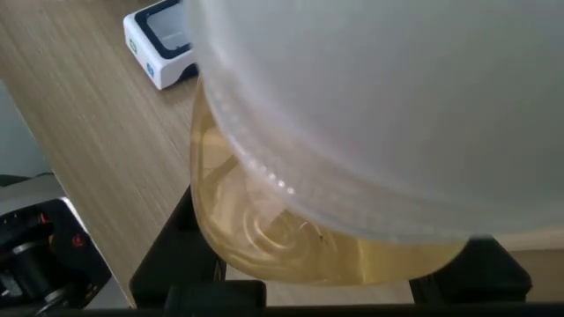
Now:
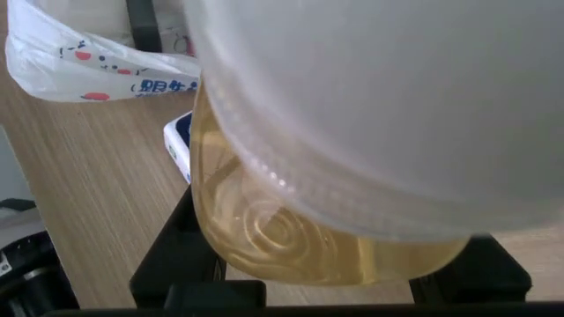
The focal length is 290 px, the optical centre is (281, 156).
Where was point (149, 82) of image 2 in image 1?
out of view
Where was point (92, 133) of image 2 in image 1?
[55, 25]
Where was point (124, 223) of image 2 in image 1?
[91, 100]
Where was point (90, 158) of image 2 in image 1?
[55, 46]
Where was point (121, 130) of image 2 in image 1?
[84, 25]
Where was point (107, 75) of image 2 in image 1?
out of view
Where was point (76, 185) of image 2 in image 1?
[43, 67]
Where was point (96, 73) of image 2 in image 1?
out of view
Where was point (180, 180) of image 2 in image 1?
[142, 70]
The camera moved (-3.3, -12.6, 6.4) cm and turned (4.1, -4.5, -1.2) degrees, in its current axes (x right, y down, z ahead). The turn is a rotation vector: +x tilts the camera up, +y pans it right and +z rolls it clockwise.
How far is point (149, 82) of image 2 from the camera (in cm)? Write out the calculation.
Same point in image 1: out of view, so can't triangulate
Depth ~ 36.9 cm
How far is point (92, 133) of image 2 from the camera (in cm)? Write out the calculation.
Same point in image 1: (55, 25)
Lens distortion: small
Without the rotation = (55, 25) rotated by (-4.1, 4.5, 1.2) degrees = (98, 51)
Shift in y = 51 - 133 = -82 px
Pixels from centre = 51 - 156 = -105 px
Depth = (focal length * move down - pixels from centre * move ahead) / shift = (290 * (-12.6) - (-105) * 6.4) / (-82) = (-3654 - (-672)) / (-82) = -2982 / (-82) = 36.4 cm
